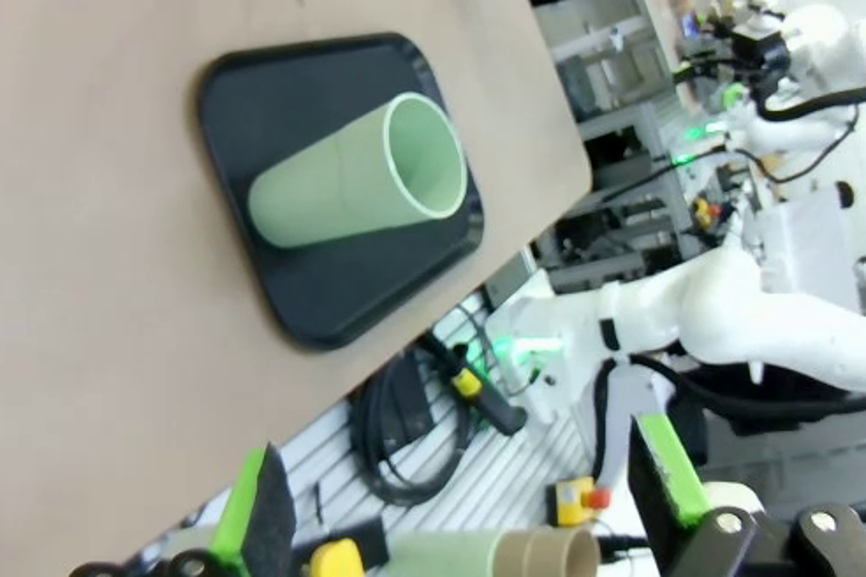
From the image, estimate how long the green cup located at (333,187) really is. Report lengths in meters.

0.168

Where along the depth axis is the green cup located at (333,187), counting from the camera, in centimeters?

42.6

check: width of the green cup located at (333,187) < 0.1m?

Yep

